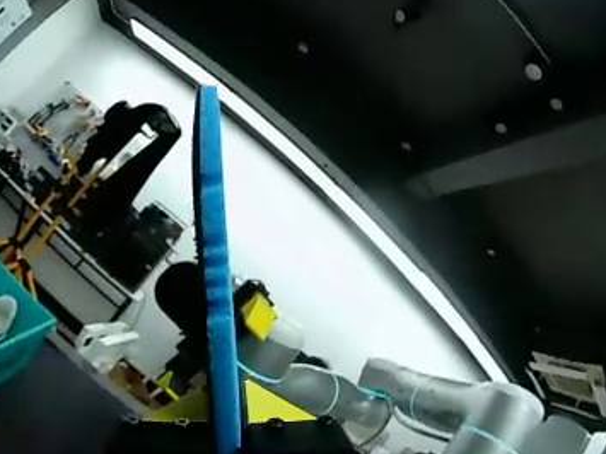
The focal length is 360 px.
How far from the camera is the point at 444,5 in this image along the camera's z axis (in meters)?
1.857

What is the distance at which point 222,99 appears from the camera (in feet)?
9.841

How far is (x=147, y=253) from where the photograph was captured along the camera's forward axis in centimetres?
260.1

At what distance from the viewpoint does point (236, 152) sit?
10.897 ft

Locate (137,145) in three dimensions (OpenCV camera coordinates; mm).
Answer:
(-1347, -695, 2718)

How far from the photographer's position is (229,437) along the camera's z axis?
7.4cm

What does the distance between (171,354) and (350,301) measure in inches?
70.78

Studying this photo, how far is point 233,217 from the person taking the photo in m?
3.225

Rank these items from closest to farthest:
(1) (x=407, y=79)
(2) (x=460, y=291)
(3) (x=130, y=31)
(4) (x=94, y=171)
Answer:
(4) (x=94, y=171), (1) (x=407, y=79), (3) (x=130, y=31), (2) (x=460, y=291)

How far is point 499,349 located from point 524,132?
3053 millimetres

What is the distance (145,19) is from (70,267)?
2428 millimetres

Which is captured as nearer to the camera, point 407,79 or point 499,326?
point 407,79

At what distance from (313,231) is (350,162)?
2.441ft

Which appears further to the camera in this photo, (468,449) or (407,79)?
(407,79)

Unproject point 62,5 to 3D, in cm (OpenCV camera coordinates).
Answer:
(-203.0, -208.6, 227.0)

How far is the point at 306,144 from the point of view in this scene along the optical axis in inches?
122.62

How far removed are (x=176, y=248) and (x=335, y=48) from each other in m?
2.231

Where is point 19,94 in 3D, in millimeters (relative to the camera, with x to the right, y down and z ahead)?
(-2697, -1390, 2570)

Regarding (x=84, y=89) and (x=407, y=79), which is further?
(x=84, y=89)

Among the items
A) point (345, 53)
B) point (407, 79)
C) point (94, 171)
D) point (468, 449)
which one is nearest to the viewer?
point (468, 449)

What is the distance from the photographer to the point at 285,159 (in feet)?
11.445

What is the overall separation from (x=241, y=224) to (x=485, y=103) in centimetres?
231.5

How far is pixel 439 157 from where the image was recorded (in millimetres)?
2886
